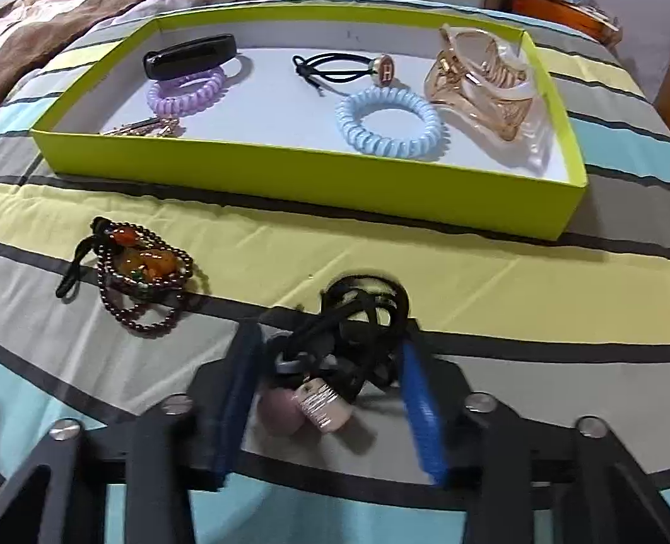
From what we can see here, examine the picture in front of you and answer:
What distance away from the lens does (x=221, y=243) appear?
153 mm

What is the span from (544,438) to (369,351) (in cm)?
5.7

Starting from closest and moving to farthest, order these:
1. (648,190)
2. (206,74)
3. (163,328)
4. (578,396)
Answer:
1. (578,396)
2. (163,328)
3. (648,190)
4. (206,74)

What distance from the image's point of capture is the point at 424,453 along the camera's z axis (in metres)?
0.079

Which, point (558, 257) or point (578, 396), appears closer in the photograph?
point (578, 396)

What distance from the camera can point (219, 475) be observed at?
0.067 metres

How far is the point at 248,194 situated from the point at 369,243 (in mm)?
57

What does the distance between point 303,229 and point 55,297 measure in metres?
0.117

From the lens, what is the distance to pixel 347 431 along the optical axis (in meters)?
0.114

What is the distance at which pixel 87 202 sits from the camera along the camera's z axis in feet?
0.560

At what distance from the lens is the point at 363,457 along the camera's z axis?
10.9 cm

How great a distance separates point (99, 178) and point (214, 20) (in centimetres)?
15.0

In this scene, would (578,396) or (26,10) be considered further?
(26,10)

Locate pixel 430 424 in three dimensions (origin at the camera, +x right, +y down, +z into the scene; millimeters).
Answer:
(21, 33, 78)

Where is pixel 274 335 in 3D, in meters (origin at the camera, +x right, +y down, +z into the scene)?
(-0.021, 0.022, 0.131)

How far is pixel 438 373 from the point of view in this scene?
3.63 inches

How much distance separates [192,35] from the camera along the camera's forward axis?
0.242 m

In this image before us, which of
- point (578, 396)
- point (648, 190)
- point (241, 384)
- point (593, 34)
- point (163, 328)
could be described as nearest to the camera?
point (241, 384)

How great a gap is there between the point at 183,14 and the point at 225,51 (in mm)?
75

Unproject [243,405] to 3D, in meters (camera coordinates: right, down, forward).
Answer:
(-0.022, 0.033, 0.089)

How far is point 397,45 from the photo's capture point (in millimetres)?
225

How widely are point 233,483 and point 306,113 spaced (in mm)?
174

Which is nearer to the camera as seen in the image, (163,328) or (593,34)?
(163,328)
